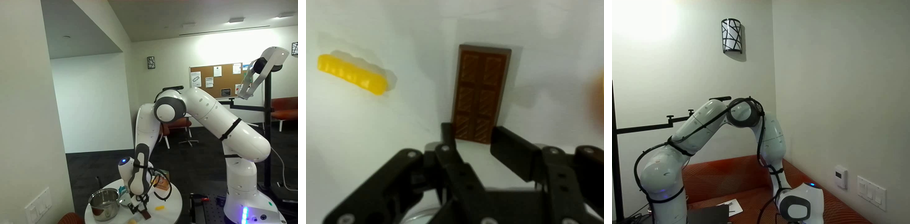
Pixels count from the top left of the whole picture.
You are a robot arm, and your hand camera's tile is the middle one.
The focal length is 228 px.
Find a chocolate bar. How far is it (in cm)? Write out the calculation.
Location: (480, 90)
Opposite edges: (475, 142), (485, 46)
Span in the image = sqrt((485 - 475)^2 + (142 - 46)^2) = 97 px
True span ≈ 6.5 cm
Depth = focal length * true span / span in the image = 228 * 6.5 / 97 = 15.3 cm
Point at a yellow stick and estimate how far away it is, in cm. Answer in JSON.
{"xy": [352, 74], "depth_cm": 16.9}
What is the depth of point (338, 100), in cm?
19.4
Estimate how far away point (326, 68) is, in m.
0.17
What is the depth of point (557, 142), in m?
0.17
